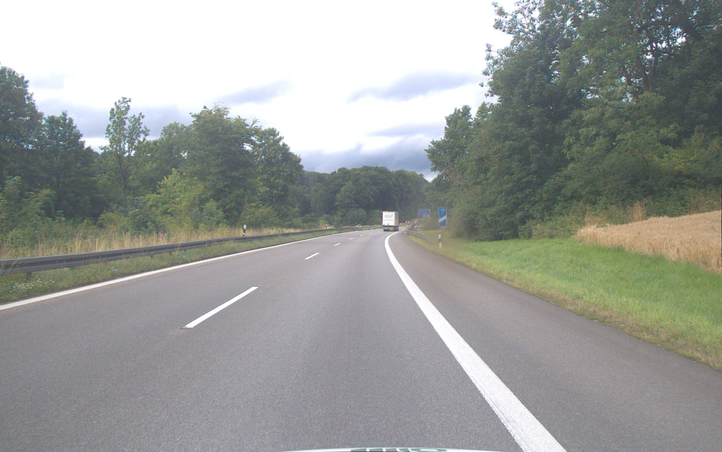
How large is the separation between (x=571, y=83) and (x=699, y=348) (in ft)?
85.3

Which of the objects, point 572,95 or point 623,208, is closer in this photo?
point 623,208

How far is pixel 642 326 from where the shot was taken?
934 centimetres

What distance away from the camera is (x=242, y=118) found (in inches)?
1894

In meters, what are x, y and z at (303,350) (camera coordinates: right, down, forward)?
(-0.78, 1.49, 7.40)

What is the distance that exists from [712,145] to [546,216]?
365 inches

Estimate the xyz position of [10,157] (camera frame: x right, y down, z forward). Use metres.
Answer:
(-36.38, -6.33, 61.92)

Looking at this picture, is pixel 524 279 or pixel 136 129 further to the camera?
pixel 136 129

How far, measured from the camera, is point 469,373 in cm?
638

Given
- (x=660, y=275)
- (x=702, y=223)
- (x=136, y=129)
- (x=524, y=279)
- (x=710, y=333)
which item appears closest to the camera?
(x=710, y=333)

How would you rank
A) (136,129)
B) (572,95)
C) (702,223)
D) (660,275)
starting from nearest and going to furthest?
(660,275) → (702,223) → (572,95) → (136,129)

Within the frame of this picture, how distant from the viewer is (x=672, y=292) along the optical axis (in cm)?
1188

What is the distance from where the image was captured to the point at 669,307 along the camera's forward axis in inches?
382

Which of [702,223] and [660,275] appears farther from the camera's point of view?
[702,223]

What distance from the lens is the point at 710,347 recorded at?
7594mm

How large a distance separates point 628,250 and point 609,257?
1.75 metres

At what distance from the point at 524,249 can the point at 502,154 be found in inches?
736

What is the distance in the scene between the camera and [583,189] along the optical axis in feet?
104

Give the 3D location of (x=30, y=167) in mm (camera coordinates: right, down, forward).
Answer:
(-34837, -5405, 62869)

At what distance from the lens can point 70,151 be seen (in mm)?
69227

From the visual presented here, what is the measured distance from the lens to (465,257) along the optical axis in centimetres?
2686

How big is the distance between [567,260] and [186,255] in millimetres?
14222

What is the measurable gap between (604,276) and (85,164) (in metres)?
67.6
